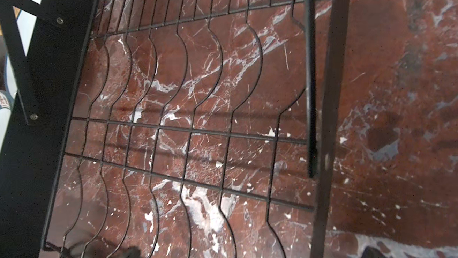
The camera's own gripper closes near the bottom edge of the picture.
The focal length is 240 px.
(1) How should I move, left or right, to get my gripper in line with the dish rack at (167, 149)?
Solution: Left
(2) What is the depth gap between the gripper fingertips and the dish rack, along the approach direction only?
Solution: 12.8cm
